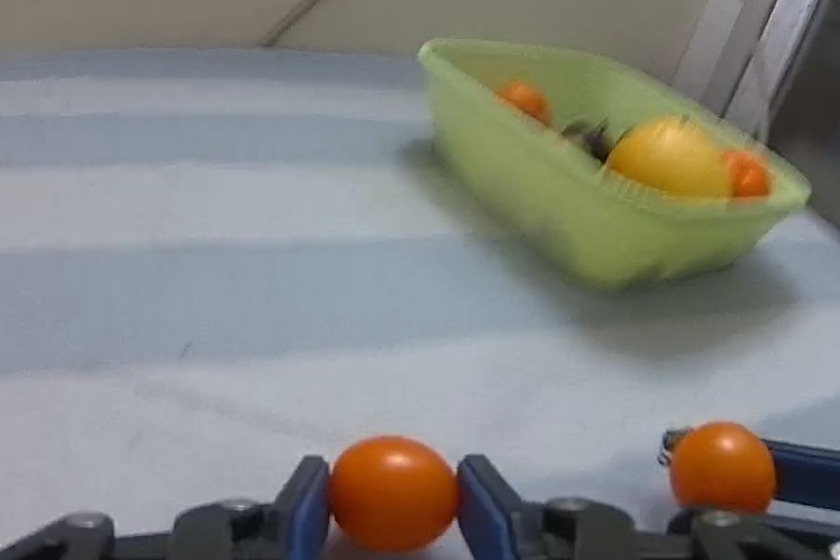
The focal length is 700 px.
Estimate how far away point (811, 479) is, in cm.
16.5
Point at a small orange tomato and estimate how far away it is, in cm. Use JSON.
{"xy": [393, 494], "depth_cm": 13.6}
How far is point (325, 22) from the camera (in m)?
0.49
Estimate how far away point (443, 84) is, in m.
0.32
